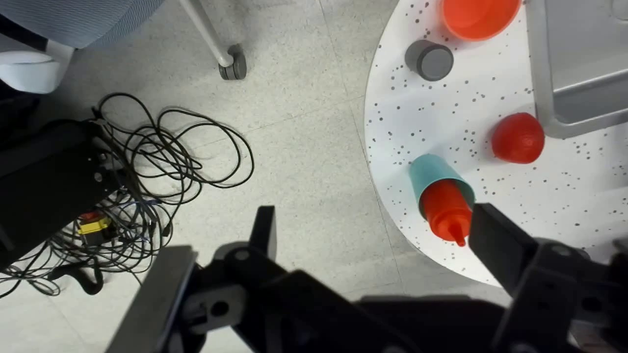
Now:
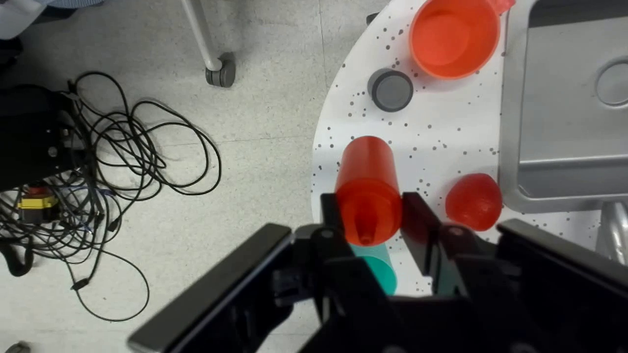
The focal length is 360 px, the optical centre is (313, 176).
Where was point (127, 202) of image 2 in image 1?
[174, 207]
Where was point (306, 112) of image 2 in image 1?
[321, 84]
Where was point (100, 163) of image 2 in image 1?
[140, 178]
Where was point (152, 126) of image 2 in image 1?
[180, 132]
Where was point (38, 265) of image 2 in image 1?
[108, 281]
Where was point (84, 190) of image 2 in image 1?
[132, 205]
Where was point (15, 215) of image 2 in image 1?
[77, 242]
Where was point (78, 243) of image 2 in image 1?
[139, 253]
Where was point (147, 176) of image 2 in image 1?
[186, 179]
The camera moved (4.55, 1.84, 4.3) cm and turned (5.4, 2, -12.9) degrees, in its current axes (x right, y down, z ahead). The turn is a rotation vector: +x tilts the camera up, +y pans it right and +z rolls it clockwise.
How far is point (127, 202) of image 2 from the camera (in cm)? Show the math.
Same point in image 1: (174, 207)
Lens distortion: small
With the camera's turn undone = (174, 207) rotated by (-5.4, -2, 12.9) degrees = (151, 208)
Parallax in x = 151 - 127 = 24 px
Pixels from centre = 151 - 313 = -162 px
Depth = (focal length * move right - pixels from centre * move ahead) / parallax = (360 * 4.55 - (-162) * 4.3) / 24 = (1638 - (-696.6)) / 24 = 2334.6 / 24 = 97.3 cm
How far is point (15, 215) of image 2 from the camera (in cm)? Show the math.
Same point in image 1: (77, 242)
Lens distortion: small
With the camera's turn undone = (77, 242) rotated by (-5.4, -2, 12.9) degrees = (42, 221)
Parallax in x = 42 - 15 = 27 px
Pixels from centre = 42 - 313 = -271 px
Depth = (focal length * move right - pixels from centre * move ahead) / parallax = (360 * 4.55 - (-271) * 4.3) / 27 = (1638 - (-1165.3)) / 27 = 2803.3 / 27 = 103.8 cm
